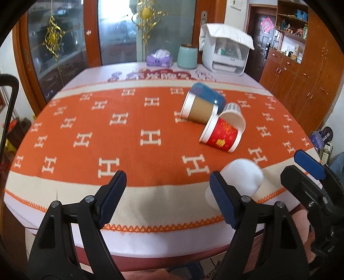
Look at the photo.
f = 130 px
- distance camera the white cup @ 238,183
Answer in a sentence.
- The range from the camera to the white cup @ 238,183 is 14.4 cm.
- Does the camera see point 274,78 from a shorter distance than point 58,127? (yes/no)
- No
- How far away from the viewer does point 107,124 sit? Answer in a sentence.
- From the viewpoint of this photo, point 107,124 is 33.7 cm away.
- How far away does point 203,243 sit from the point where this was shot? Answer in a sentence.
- Looking through the camera, point 203,243 is about 16.0 cm away.
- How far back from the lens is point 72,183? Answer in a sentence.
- The distance from the camera to point 72,183 is 21.0 cm.
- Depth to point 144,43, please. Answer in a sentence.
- Point 144,43 has a depth from the camera of 75.0 cm.
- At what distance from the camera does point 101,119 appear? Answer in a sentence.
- In camera coordinates, point 101,119 has a depth of 35.1 cm.
